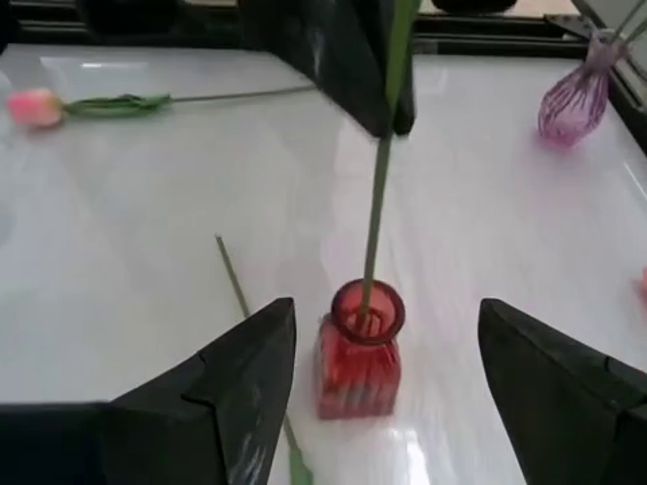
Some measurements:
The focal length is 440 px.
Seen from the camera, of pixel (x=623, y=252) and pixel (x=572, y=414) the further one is pixel (x=623, y=252).
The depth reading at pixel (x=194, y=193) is 16 in.
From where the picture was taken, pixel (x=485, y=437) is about 11 in away.
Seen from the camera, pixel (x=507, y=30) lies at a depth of 23 in.
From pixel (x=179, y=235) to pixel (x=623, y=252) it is 16 in.
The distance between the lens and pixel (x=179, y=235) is 15 in.
